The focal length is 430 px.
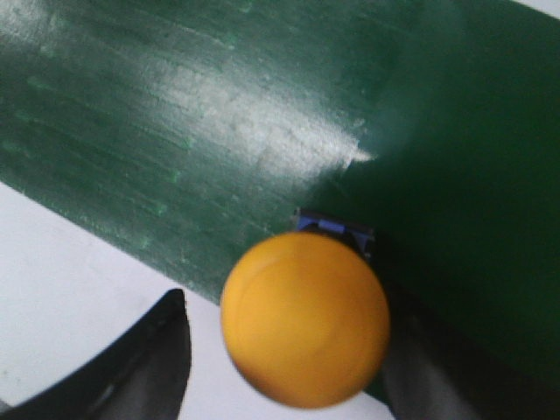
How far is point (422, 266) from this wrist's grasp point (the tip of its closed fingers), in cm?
6.9

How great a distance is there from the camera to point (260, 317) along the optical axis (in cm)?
9.6

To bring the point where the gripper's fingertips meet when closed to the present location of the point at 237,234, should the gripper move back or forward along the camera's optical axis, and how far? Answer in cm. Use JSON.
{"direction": "forward", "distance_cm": 5.8}

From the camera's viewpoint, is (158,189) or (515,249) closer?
(515,249)

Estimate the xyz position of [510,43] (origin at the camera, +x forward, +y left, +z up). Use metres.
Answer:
(0.152, -0.082, 0.055)

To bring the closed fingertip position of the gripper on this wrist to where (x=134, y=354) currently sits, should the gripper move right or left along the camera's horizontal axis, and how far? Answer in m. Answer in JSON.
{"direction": "left", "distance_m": 0.030}

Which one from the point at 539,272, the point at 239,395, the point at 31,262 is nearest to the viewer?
the point at 539,272

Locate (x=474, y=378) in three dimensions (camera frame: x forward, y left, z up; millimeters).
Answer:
(69, -31, -28)

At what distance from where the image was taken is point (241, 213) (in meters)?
0.174

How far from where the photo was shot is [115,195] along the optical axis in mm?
185

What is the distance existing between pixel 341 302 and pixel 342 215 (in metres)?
0.074

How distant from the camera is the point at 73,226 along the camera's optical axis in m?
0.269

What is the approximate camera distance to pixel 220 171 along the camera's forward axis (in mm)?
175

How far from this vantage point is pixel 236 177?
17.4 cm

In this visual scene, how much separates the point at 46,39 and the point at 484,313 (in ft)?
0.689

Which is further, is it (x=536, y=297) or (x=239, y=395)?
(x=239, y=395)

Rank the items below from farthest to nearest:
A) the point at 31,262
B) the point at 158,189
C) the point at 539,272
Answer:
the point at 31,262 → the point at 158,189 → the point at 539,272

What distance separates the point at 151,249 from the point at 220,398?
0.122 metres

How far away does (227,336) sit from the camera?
10.1cm

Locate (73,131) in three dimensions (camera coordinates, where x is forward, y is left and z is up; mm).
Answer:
(188, 88, 29)

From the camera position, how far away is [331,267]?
99 mm

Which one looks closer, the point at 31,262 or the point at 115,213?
the point at 115,213

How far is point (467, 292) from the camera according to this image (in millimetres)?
159

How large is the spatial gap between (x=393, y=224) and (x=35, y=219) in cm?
22.5

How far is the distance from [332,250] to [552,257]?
0.098 metres

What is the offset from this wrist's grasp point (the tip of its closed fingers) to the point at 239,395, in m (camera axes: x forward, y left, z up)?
(0.137, 0.025, -0.082)

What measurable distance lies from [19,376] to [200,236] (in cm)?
19.7
